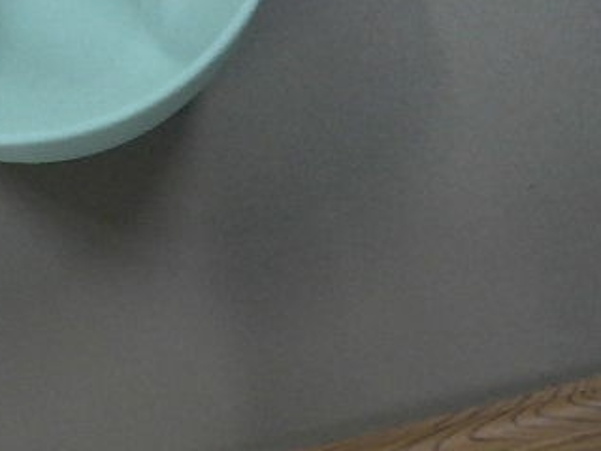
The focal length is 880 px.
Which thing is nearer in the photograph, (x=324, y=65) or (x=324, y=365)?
(x=324, y=365)

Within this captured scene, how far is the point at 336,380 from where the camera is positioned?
0.247m

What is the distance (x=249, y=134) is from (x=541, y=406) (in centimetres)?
11.3

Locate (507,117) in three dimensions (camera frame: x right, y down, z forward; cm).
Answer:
(6.1, -3.1, 27.7)

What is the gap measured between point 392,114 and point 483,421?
0.312 ft

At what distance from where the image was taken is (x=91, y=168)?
261mm

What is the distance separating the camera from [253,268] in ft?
0.839

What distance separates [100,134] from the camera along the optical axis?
210 millimetres

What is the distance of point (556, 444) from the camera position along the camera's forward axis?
23.7 centimetres

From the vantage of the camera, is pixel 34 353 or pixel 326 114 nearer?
pixel 34 353

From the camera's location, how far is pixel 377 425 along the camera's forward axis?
244 millimetres

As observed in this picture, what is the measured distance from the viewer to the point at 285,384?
0.806 ft

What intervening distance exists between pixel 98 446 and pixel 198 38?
11.8cm

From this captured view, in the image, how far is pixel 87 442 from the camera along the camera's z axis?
0.773 feet

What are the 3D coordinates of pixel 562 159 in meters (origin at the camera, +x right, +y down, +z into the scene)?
(0.076, -0.019, 0.274)

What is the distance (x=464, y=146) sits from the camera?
0.273 m

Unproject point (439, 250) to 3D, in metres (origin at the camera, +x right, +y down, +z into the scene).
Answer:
(0.040, 0.007, 0.262)

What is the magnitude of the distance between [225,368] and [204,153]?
0.215 ft

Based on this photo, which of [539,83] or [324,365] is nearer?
[324,365]

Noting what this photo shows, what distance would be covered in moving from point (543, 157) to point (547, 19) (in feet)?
0.148
